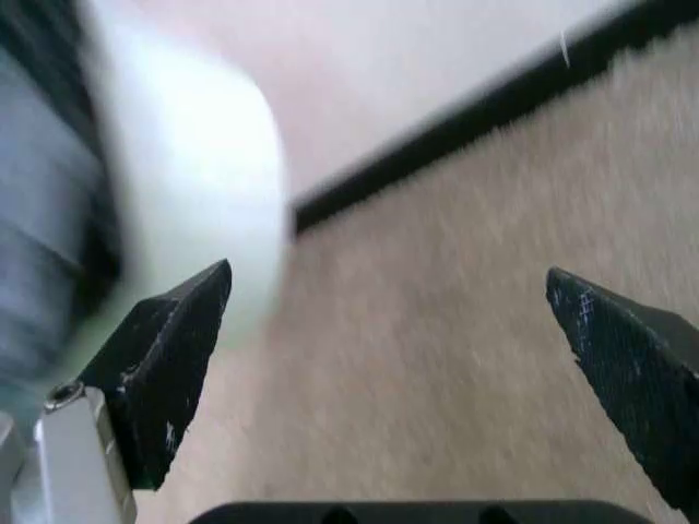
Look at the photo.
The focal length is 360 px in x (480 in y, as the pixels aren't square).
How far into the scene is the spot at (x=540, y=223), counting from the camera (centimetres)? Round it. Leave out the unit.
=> 36
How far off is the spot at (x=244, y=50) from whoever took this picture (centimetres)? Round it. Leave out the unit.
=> 42
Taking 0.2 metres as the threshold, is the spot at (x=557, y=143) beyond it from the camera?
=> yep
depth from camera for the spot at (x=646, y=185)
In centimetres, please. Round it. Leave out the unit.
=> 31
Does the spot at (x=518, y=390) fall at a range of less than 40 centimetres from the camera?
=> yep
